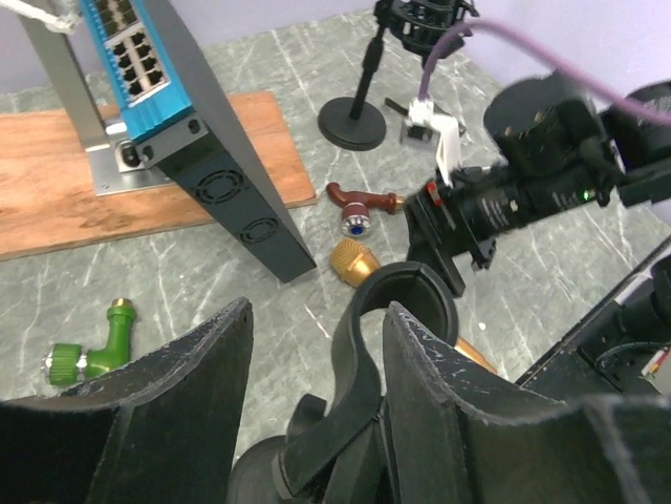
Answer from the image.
- In order to align with the green connector, should the arm translate left or right?
- Left, as far as I can tell.
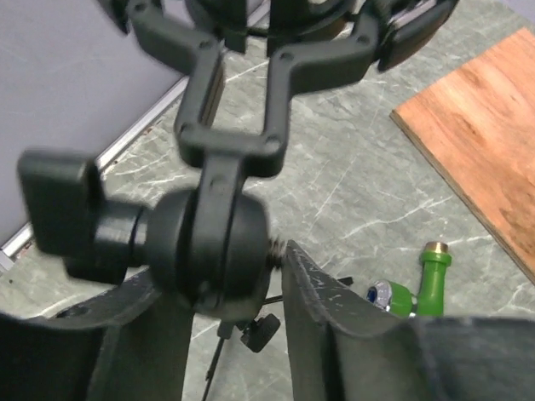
- In order to align with the wooden board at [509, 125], should the arm translate left or right?
- Right, as far as I can tell.
